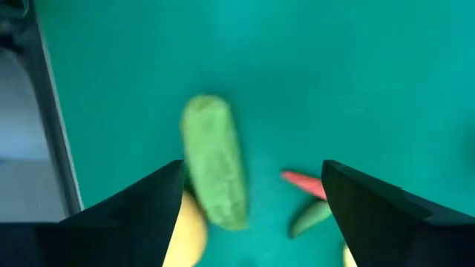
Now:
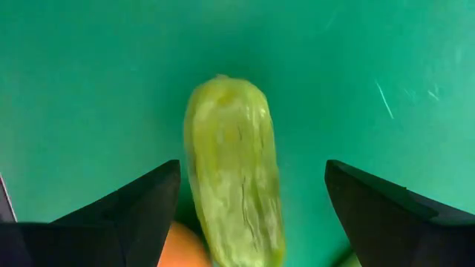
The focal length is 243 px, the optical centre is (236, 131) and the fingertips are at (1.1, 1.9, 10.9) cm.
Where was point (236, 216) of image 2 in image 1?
[211, 173]
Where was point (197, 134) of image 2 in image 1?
[187, 126]
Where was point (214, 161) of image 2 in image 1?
[196, 141]
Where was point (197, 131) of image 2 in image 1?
[187, 124]
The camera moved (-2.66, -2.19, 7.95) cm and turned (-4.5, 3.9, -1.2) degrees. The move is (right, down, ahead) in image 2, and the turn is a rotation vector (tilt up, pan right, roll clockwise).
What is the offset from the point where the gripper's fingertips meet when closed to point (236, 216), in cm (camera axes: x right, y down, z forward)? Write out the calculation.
Same point in image 1: (211, 173)
Lens distortion: small
Corrected for the turn = (211, 173) rotated by (4.5, -3.9, 1.2) degrees = (194, 153)
Disparity in y = 153 - 216 = -63 px
Pixels from centre = 153 - 131 = 22 px
Depth = (focal length * move down - pixels from centre * move ahead) / disparity = (243 * (-2.19) - 22 * 7.95) / (-63) = (-532.17 - 174.9) / (-63) = -707.07 / (-63) = 11.2 cm
Right of the camera = (x - centre x) * depth / focal length = (236 - 236) * 11.2 / 243 = 0.0 cm
Down from the camera = (y - centre y) * depth / focal length = (216 - 131) * 11.2 / 243 = 3.9 cm
From the fingertips = (right, down, depth) - fingertips = (0.0, 3.9, 11.2) - (1.1, 1.9, 10.9) = (-1.1, 2.0, 0.3) cm
Between the fingers? no
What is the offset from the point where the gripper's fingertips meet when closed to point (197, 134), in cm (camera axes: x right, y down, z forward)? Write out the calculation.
Same point in image 1: (187, 126)
Lens distortion: small
Corrected for the turn = (187, 126) rotated by (4.5, -3.9, 1.2) degrees = (170, 105)
Disparity in y = 105 - 134 = -29 px
Pixels from centre = 105 - 131 = -26 px
Depth = (focal length * move down - pixels from centre * move ahead) / disparity = (243 * (-2.19) - (-26) * 7.95) / (-29) = (-532.17 - (-206.7)) / (-29) = -325.47 / (-29) = 11.2 cm
Right of the camera = (x - centre x) * depth / focal length = (197 - 236) * 11.2 / 243 = -1.8 cm
Down from the camera = (y - centre y) * depth / focal length = (134 - 131) * 11.2 / 243 = 0.1 cm
From the fingertips = (right, down, depth) - fingertips = (-1.8, 0.1, 11.2) - (1.1, 1.9, 10.9) = (-2.9, -1.8, 0.3) cm
Between the fingers? maybe
